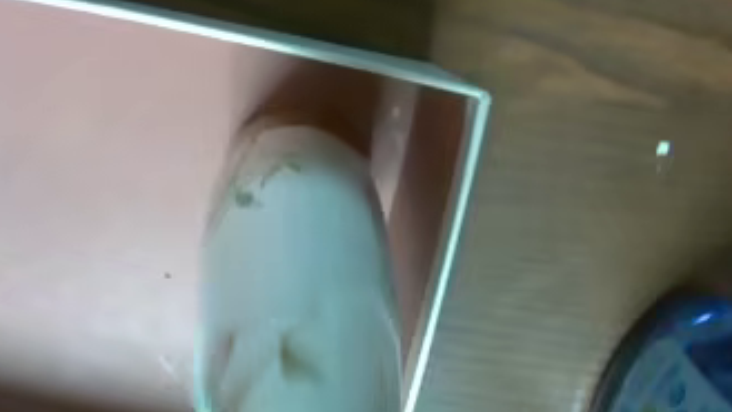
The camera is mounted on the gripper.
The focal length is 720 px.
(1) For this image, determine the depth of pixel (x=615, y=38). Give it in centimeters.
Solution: 24.0 cm, roughly.
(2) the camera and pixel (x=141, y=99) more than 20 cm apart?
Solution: Yes.
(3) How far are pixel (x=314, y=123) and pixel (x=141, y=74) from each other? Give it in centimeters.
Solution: I get 6.0 cm.
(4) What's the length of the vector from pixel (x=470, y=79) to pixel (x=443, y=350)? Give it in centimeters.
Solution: That's roughly 9.7 cm.
